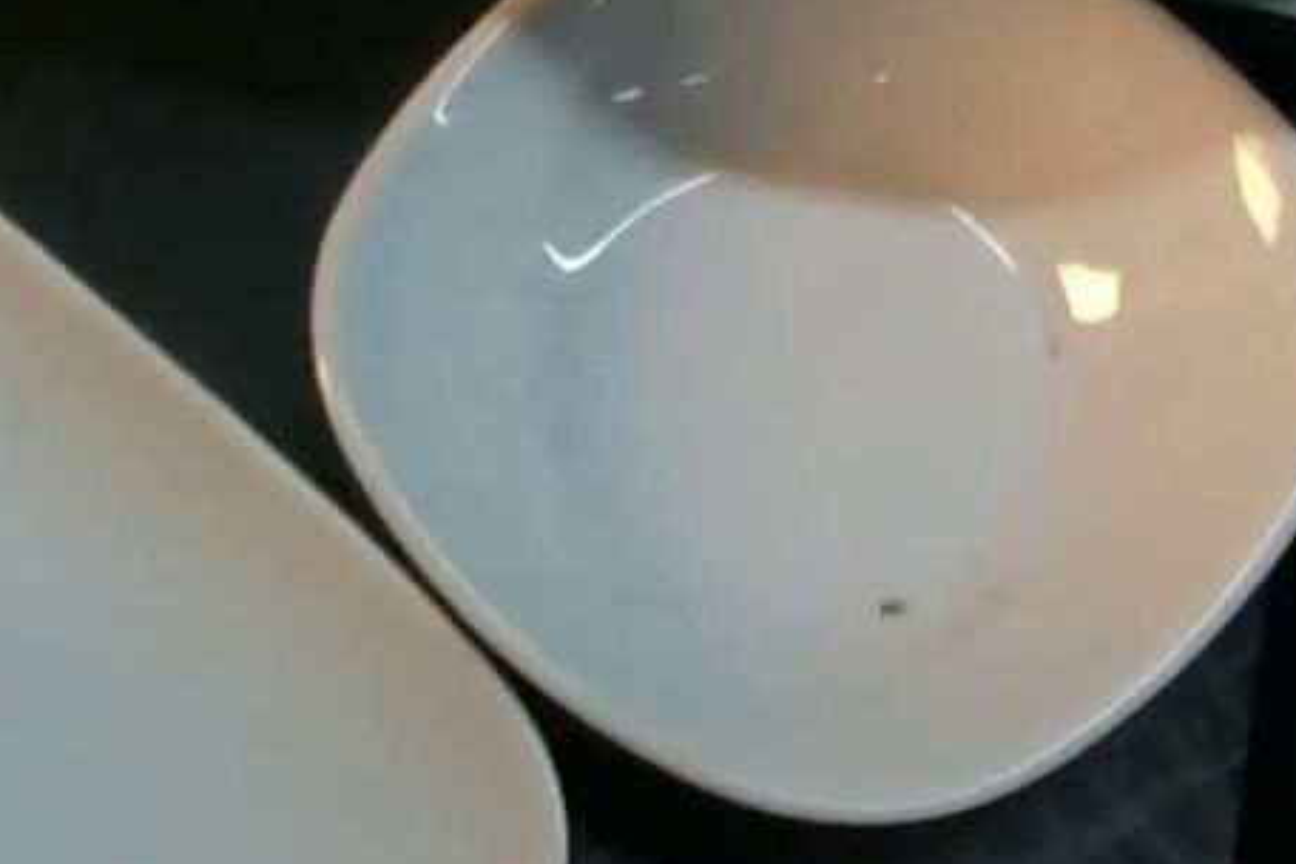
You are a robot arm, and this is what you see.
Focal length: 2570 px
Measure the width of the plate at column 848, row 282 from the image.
12.5 cm
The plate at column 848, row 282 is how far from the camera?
36.8 cm
